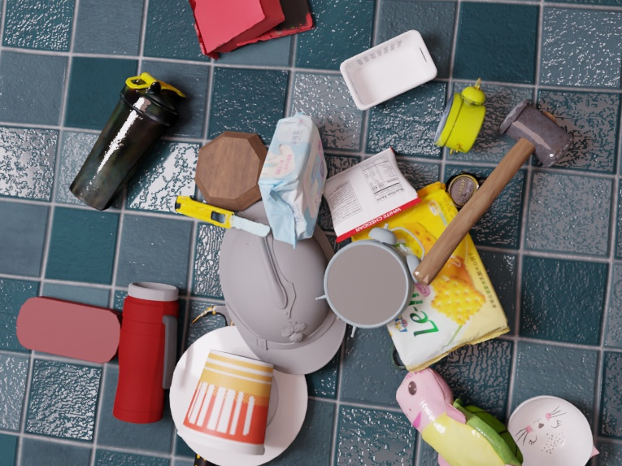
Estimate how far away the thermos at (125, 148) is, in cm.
116.5
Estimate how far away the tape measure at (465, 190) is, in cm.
110.6
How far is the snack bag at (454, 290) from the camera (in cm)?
107.4
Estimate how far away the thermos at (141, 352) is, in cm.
112.9
